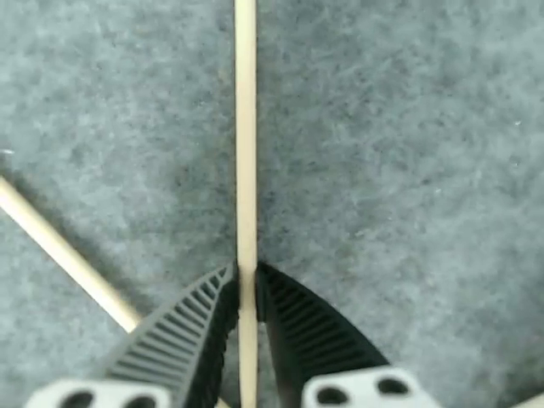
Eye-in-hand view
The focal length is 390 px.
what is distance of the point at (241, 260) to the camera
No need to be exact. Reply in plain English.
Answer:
13 centimeters, roughly.
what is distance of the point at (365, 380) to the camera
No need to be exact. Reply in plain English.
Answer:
7 centimeters, roughly.
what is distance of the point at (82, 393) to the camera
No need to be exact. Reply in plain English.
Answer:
7 centimeters, roughly.
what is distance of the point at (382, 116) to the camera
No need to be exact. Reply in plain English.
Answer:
12 centimeters, roughly.
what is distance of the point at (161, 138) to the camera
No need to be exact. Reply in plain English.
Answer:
12 centimeters, roughly.
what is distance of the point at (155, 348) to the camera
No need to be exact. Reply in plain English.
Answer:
9 centimeters, roughly.
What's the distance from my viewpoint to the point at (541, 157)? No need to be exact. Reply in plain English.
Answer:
Roughly 13 centimeters.
